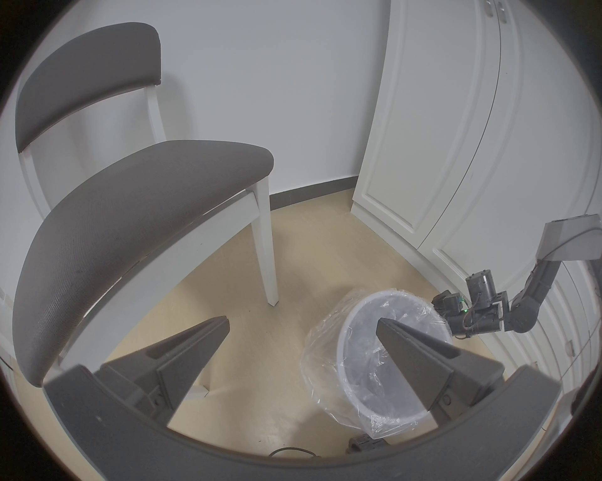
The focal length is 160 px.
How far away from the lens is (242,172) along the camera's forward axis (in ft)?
0.482

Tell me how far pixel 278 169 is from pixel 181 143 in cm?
49.8

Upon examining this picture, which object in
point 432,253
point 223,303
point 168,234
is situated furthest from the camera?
point 432,253

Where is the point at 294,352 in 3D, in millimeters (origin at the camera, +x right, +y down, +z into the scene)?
(-17, 307, 393)

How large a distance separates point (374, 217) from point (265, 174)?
27.07 inches

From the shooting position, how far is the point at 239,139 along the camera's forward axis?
522 mm

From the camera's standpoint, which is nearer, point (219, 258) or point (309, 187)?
point (219, 258)

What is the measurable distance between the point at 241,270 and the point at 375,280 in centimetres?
50.3

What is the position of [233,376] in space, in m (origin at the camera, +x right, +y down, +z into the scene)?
(-0.178, 0.357, 0.329)

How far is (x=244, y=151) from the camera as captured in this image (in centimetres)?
18.0

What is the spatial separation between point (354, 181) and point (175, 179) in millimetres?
1110

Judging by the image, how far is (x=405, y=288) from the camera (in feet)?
1.816

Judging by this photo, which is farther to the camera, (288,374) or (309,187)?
(309,187)

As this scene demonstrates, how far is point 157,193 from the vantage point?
103mm

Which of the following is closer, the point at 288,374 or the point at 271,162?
the point at 271,162

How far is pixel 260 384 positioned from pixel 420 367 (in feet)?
1.475

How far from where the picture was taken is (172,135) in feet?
1.245

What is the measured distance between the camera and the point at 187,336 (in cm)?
6.2

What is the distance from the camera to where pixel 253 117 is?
0.490 m

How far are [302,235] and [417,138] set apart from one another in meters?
0.593

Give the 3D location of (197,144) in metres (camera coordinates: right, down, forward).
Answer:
(-0.173, -0.162, 0.216)

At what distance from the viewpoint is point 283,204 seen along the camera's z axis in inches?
33.37

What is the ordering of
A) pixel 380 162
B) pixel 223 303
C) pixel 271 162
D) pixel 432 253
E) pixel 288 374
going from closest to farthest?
1. pixel 271 162
2. pixel 288 374
3. pixel 223 303
4. pixel 432 253
5. pixel 380 162
